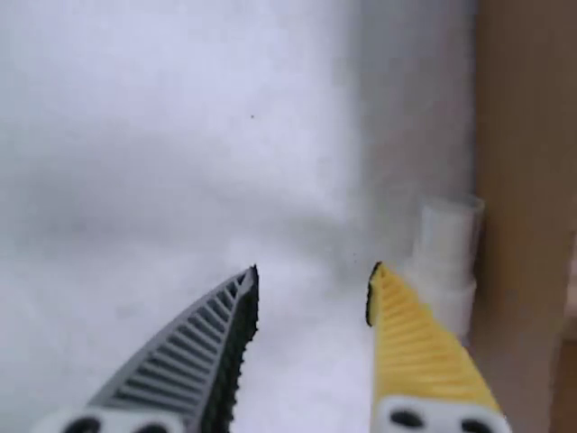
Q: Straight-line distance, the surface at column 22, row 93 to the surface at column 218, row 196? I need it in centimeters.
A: About 5.8 centimeters apart.
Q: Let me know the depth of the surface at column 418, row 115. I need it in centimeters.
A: The camera is 11.3 centimeters from the surface at column 418, row 115.
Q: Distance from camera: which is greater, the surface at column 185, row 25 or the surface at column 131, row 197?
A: The surface at column 131, row 197 is farther.
